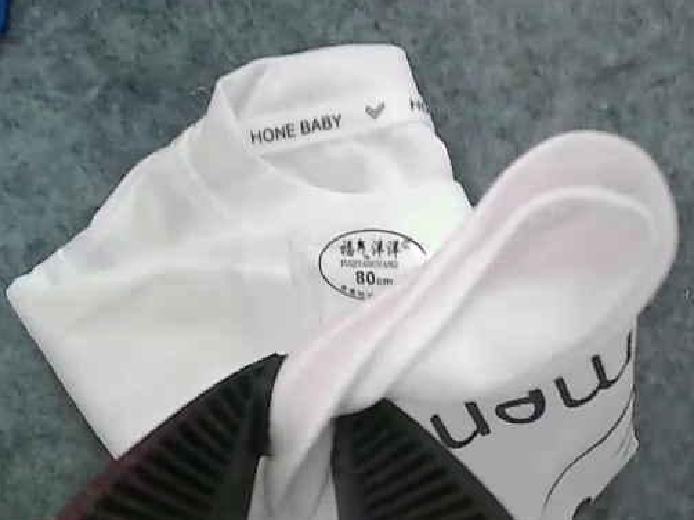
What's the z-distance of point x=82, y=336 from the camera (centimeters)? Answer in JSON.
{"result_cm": 17.5}
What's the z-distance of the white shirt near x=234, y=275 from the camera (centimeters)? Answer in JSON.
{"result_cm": 17.3}
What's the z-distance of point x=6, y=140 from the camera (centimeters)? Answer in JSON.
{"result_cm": 18.5}
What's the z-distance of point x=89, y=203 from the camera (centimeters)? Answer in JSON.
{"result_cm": 18.9}
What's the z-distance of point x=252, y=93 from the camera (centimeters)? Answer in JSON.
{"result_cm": 17.4}
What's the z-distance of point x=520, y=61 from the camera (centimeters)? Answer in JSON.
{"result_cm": 19.7}
